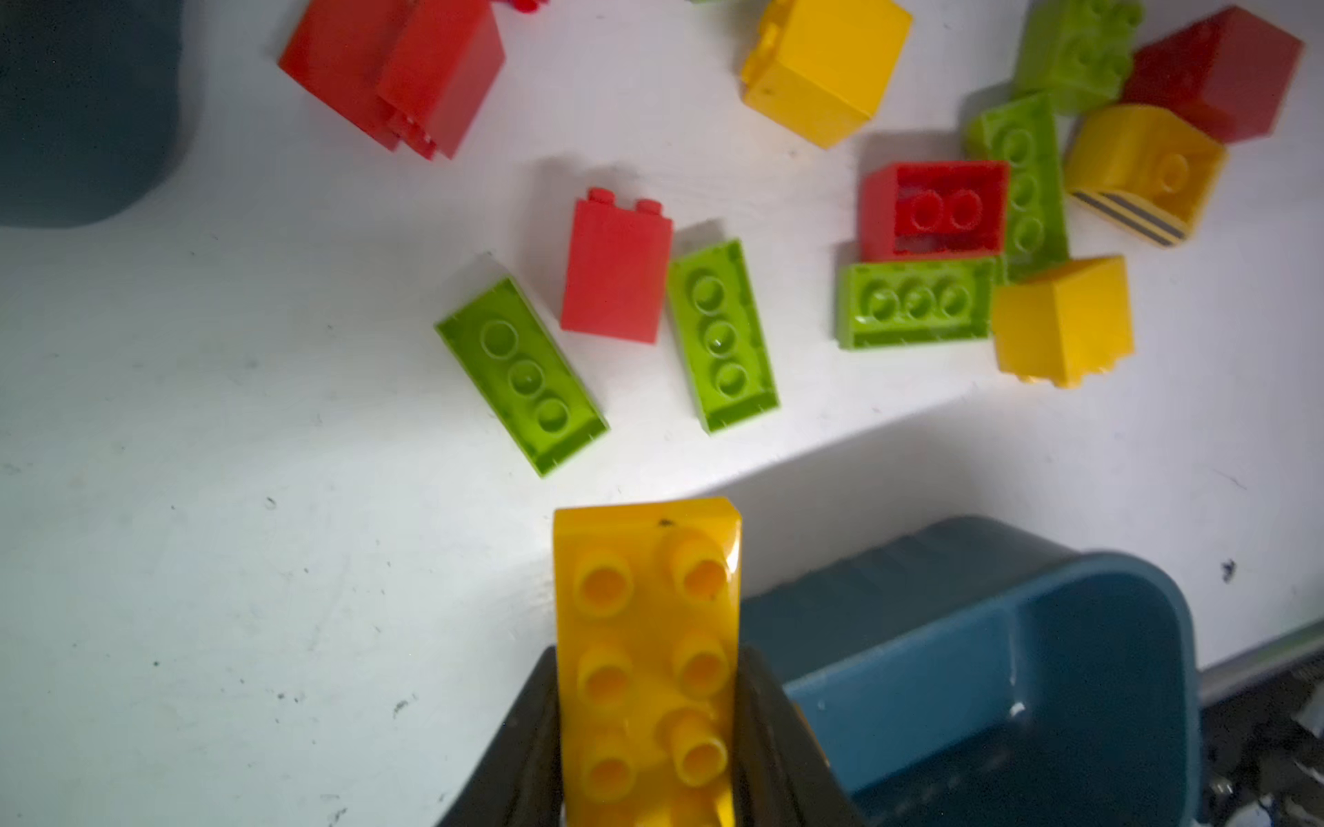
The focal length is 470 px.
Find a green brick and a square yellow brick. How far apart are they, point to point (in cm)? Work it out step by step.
Green brick: at (498, 340), depth: about 16.6 cm
Square yellow brick: at (816, 73), depth: about 14.8 cm
Offset in the image plane: about 13.2 cm
Depth offset = 16.6 - 14.8 = 1.8 cm
Straight-line distance = sqrt(offset in the image plane^2 + depth offset^2) = sqrt(13.2^2 + 1.8^2) = 13.3 cm
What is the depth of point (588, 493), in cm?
19.3
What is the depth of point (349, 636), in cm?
18.8
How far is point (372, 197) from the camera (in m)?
0.16
